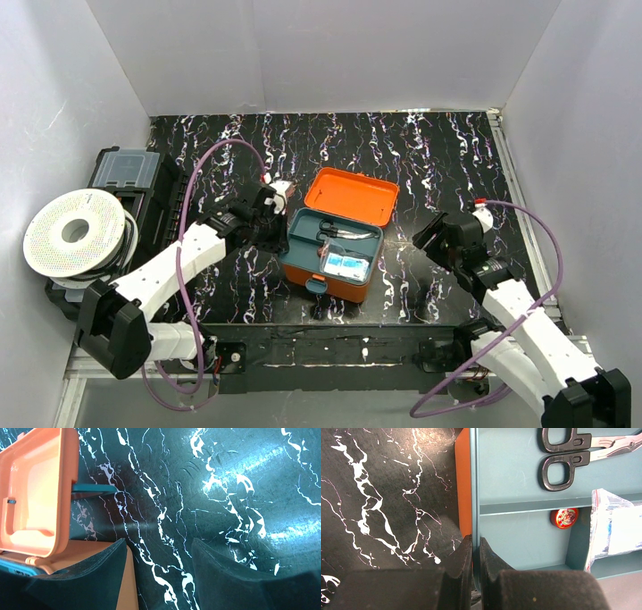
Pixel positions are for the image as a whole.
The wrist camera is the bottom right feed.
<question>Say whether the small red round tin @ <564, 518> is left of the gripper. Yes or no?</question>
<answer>no</answer>
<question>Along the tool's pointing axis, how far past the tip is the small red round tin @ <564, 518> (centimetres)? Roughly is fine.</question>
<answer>About 5 cm.</answer>
